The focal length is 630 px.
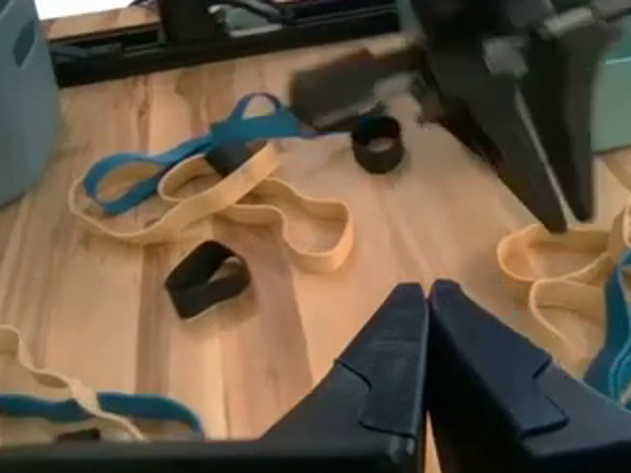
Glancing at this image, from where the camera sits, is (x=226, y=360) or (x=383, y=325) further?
(x=226, y=360)

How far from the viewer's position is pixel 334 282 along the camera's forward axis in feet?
1.18

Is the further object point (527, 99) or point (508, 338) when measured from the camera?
point (527, 99)

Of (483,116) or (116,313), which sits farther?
(116,313)

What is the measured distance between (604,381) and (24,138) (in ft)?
1.28

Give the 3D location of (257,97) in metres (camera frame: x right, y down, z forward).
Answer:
(-0.046, -0.114, 0.514)

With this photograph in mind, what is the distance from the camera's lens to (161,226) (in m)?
0.40

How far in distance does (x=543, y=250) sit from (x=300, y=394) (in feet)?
0.53

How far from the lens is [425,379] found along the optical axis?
78mm

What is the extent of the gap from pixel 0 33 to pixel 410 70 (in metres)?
0.29

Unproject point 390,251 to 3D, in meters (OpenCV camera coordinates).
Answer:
(0.046, 0.009, 0.373)

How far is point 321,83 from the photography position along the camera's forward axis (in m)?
0.23

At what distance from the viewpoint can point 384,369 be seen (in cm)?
7.2

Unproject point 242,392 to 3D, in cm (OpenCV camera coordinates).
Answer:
(-3.5, 7.6, 31.4)

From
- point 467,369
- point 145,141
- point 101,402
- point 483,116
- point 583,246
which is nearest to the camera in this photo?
point 467,369

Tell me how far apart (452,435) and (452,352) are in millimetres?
12

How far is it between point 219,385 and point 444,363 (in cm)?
25.0

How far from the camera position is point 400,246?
1.233 feet

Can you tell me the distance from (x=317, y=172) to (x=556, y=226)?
0.21 m

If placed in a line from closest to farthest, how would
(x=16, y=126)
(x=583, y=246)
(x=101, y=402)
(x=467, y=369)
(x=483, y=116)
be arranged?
1. (x=467, y=369)
2. (x=483, y=116)
3. (x=101, y=402)
4. (x=583, y=246)
5. (x=16, y=126)

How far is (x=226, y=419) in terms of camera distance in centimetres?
30.3

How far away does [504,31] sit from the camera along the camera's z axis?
225 millimetres

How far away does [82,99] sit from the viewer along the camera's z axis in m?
0.57
